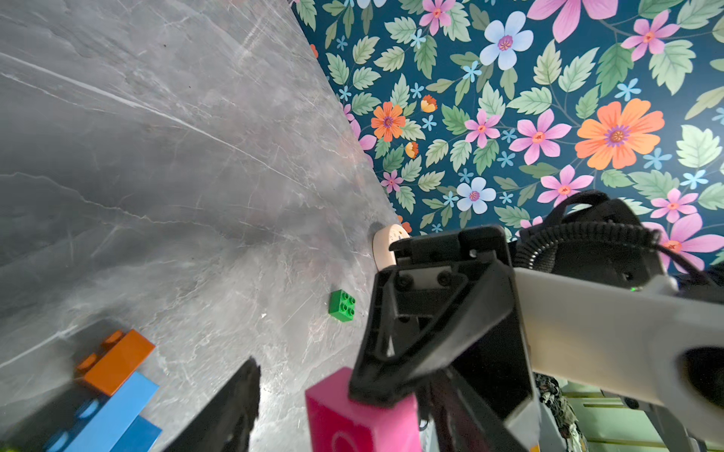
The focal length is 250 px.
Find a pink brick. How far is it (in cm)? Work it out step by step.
Position in the image: (350, 426)
Edges: (307, 409), (417, 409)
Apparent size = 417 - 307 = 110 px
Physical size ≈ 3.6 cm
Depth = focal length * physical size / apparent size = 250 * 3.6 / 110 = 8.2 cm
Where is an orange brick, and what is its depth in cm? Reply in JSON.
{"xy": [111, 369], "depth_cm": 15.6}
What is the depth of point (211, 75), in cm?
33.4
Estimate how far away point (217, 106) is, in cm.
32.5
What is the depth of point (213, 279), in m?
0.25
